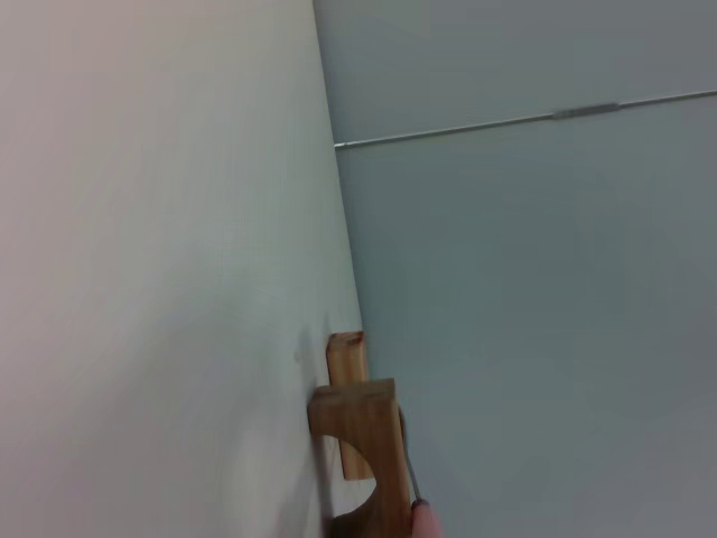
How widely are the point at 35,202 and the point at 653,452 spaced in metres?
0.562

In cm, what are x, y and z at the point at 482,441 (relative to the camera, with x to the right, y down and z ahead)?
(10.7, 13.8, 55.7)

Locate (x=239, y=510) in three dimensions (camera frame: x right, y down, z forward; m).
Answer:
(-0.022, 0.047, 0.136)

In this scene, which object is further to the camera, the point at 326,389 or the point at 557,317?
the point at 557,317

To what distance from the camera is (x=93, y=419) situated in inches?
3.19

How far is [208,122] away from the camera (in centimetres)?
15.4

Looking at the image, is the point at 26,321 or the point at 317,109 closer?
the point at 26,321

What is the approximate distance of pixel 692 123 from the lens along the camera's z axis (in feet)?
1.601

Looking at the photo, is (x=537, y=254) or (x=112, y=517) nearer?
(x=112, y=517)

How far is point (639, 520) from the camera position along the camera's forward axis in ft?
1.849

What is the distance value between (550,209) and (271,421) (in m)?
0.387

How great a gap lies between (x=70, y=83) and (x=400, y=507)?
0.176 metres

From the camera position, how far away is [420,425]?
1.837ft

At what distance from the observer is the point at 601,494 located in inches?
22.06

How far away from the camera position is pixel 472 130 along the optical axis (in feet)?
1.678

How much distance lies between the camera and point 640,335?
51.8 cm

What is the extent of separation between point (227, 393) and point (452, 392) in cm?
43.0
